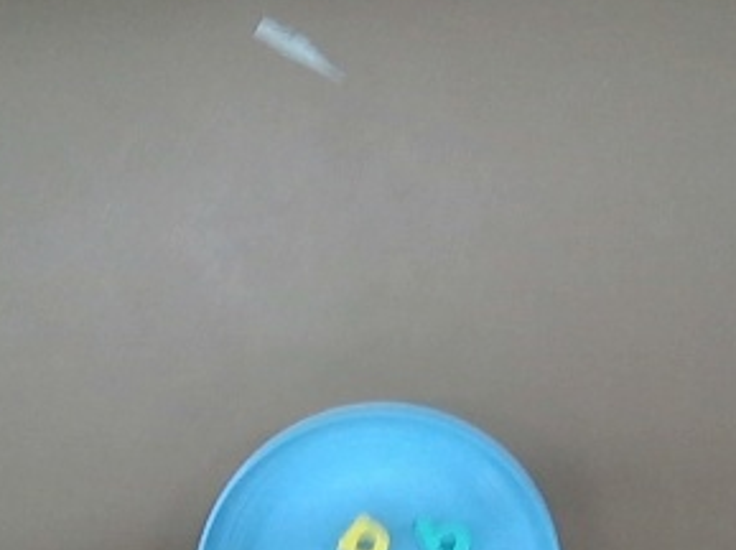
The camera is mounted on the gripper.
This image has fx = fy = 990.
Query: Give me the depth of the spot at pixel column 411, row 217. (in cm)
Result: 55.5 cm
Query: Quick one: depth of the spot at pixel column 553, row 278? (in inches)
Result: 22.0 in
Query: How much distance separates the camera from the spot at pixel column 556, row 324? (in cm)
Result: 55.8 cm
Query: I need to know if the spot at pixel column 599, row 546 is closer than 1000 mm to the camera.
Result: Yes
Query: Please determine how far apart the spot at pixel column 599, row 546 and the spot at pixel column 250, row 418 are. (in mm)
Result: 211 mm
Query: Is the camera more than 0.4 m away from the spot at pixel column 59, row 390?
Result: Yes
